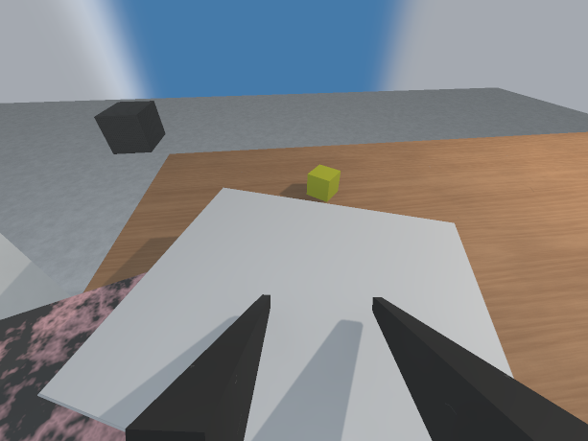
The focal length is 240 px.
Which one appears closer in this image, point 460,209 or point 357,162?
point 460,209

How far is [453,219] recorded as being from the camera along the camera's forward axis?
248 millimetres

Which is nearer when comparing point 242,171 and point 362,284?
point 362,284

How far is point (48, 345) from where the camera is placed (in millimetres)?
148

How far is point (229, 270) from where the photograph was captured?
132 millimetres

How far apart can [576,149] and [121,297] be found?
63.6 centimetres

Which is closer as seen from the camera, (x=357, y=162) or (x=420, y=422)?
(x=420, y=422)

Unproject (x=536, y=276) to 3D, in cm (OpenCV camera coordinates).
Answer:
(19.7, 4.5, 19.3)

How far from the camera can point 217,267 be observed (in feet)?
0.438

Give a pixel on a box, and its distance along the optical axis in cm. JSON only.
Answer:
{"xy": [310, 327], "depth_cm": 10.8}

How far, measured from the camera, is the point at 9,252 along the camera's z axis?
441mm

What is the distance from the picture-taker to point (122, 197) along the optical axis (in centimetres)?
176.6

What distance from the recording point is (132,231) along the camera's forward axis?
9.12 inches

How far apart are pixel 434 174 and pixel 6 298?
75.3 centimetres

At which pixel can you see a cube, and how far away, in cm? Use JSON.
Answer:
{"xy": [322, 182], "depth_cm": 25.8}

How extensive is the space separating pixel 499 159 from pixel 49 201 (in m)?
2.502

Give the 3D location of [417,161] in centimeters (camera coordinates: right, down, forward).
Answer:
(18.0, -8.6, 34.6)

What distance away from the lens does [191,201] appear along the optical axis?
0.269m

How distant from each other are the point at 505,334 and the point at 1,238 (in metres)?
0.732
